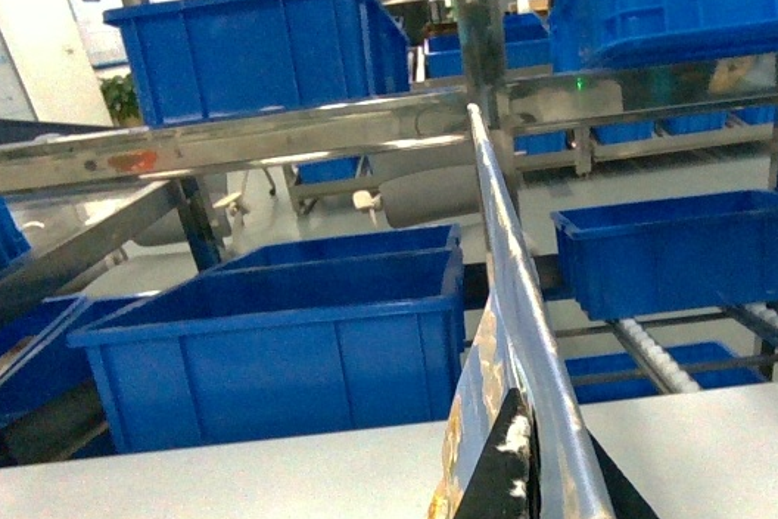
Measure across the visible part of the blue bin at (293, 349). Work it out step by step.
Real size ≈ 44.1 cm
Endpoints: (95, 371), (455, 332)
Size in pixels = √((455 − 95)² + (371 − 332)²) = 362 px
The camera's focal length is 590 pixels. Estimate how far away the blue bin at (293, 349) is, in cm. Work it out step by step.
Distance from the camera = focal length × real size ÷ size in pixels = 590 × 44.1 ÷ 362 = 71.9 cm
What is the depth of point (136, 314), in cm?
83.0
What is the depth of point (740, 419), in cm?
60.3
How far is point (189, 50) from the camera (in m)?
0.776
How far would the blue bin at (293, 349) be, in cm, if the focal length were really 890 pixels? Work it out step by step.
Distance from the camera = focal length × real size ÷ size in pixels = 890 × 44.1 ÷ 362 = 108.4 cm
